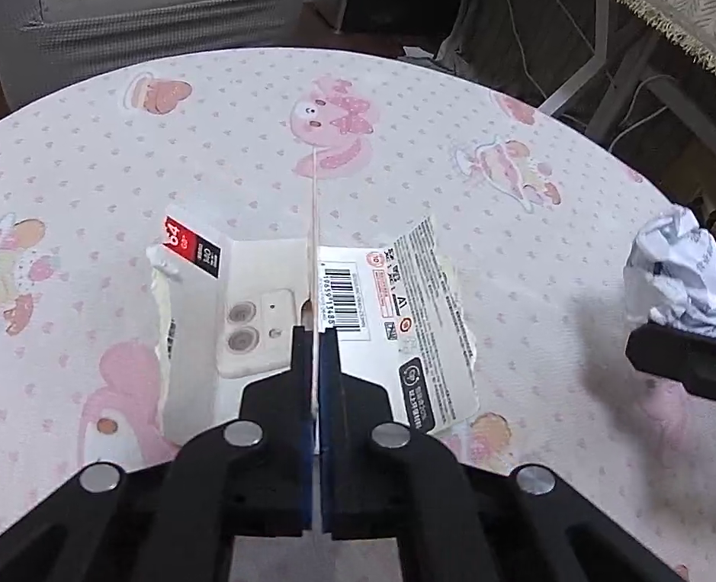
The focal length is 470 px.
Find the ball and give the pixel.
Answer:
[679, 274]

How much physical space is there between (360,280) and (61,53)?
2.743ft

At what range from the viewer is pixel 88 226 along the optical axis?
5.96 inches

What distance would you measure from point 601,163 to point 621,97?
0.894m

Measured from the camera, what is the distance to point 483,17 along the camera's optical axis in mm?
1345

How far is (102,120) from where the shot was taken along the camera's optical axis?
0.598 feet

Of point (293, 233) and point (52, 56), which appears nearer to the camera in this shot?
point (293, 233)

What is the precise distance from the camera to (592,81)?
0.977 m

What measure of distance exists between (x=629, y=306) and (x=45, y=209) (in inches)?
8.33

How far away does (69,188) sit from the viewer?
0.158 metres

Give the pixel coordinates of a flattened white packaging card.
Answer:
[327,313]

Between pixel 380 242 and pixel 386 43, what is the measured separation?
1425 millimetres

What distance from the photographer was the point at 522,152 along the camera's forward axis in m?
0.245

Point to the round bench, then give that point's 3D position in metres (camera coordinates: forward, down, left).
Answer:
(28,206), at (0.148, -0.029, 0.128)

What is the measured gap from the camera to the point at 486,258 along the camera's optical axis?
0.630 feet

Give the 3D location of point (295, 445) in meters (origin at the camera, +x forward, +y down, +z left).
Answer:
(0.083, 0.029, 0.011)

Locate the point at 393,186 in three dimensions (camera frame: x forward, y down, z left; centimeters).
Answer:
(20.3, -4.6, -1.6)

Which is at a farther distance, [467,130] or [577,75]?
[577,75]

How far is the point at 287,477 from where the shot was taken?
0.076 meters

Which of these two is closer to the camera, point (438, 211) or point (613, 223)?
point (438, 211)
